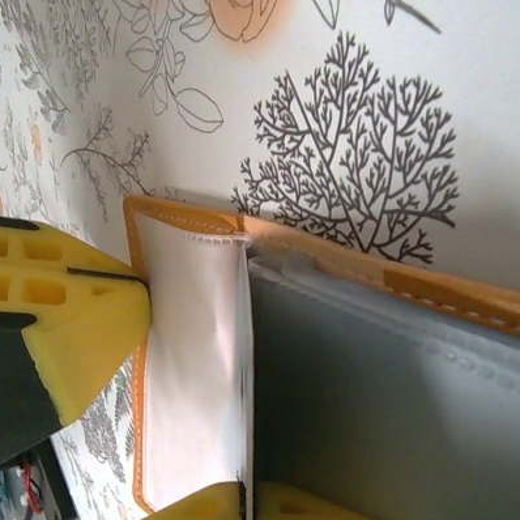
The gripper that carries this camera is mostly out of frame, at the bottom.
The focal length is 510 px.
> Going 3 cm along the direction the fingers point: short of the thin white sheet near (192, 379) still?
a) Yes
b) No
a) Yes
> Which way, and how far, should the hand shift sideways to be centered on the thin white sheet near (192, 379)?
14 mm to the left
